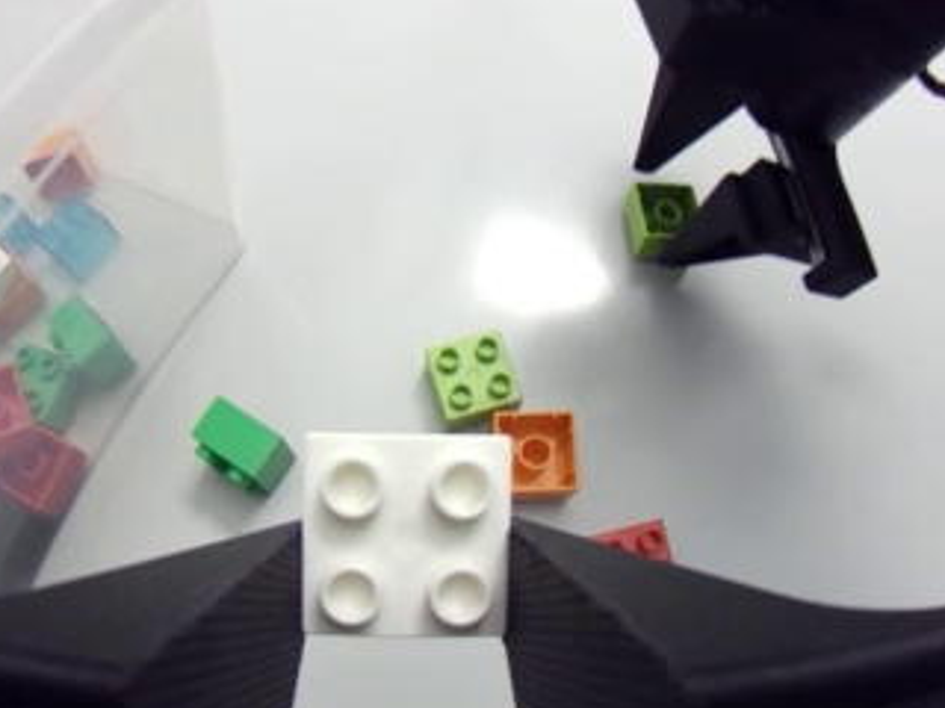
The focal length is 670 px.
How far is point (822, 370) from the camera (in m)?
0.278
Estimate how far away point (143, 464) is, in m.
0.271
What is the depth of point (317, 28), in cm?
37.4
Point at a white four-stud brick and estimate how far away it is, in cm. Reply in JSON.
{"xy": [409, 517], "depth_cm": 10.1}
